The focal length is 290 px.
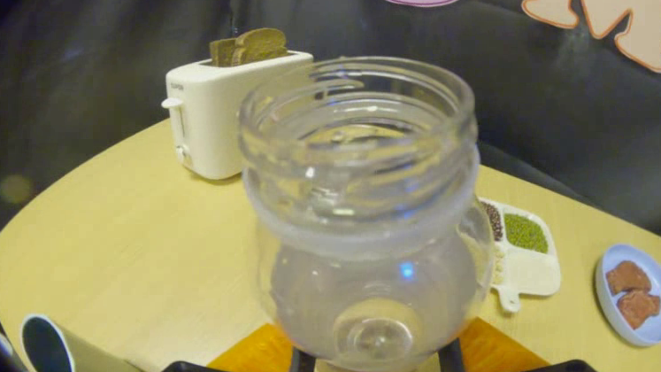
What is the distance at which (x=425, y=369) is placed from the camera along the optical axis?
6.99 inches

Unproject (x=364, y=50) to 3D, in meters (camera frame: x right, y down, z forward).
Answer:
(0.065, -0.370, 0.616)

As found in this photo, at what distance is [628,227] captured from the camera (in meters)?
0.302

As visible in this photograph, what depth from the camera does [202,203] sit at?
1.166 ft

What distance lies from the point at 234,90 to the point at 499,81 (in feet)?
1.579

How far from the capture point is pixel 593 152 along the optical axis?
1.329 feet

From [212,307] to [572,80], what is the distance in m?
0.681

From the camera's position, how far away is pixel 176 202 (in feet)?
1.172

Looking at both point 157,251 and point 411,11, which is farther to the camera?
point 411,11

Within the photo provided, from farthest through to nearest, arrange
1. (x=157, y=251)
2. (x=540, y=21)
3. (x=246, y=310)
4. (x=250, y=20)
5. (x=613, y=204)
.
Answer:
(x=250, y=20) > (x=613, y=204) > (x=540, y=21) > (x=157, y=251) > (x=246, y=310)

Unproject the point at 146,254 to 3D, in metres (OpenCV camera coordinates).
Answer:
(-0.220, 0.085, 0.282)

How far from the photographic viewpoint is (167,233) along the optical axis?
12.19 inches

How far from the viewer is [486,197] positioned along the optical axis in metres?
0.366

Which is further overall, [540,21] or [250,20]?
[250,20]

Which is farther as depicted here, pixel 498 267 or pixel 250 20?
pixel 250 20

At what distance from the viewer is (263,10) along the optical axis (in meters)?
0.718

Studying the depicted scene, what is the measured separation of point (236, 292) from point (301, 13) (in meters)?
0.761

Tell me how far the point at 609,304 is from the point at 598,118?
16.55 inches

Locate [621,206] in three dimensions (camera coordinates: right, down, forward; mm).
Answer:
(626, 42, 391)

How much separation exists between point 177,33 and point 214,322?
84.7 centimetres

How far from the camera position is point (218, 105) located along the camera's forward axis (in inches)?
12.75

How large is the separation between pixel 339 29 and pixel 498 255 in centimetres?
66.2

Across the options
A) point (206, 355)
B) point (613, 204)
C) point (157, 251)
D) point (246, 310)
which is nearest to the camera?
point (206, 355)
